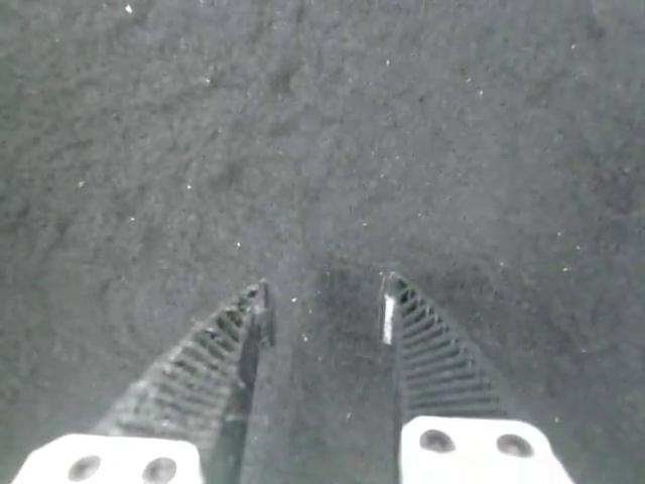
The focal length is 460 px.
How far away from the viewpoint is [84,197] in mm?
147

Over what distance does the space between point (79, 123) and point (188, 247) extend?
53 mm

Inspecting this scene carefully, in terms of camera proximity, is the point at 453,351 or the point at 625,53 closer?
the point at 453,351

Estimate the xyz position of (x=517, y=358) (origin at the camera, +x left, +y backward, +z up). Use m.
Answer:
(-0.064, -0.146, -0.039)

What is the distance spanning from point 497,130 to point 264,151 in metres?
0.075

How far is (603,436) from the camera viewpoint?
145 mm

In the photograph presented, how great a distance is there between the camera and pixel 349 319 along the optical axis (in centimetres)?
14.6

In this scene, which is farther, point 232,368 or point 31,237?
point 31,237

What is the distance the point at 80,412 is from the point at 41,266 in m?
0.048

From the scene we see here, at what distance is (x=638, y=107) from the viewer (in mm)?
149

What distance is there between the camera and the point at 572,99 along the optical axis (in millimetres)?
148

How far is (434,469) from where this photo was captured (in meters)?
0.072

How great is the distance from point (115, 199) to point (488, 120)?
0.122m

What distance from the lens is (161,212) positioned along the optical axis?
14.6 cm

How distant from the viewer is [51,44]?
148 millimetres

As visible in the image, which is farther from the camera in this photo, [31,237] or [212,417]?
[31,237]

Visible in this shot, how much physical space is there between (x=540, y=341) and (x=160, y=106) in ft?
0.468

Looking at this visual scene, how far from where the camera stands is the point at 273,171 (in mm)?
147

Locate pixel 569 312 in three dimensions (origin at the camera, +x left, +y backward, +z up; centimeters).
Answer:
(-8.1, -14.7, -2.4)

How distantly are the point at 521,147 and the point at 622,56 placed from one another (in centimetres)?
4.5

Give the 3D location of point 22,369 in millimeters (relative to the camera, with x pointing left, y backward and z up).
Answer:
(93, -144, -42)
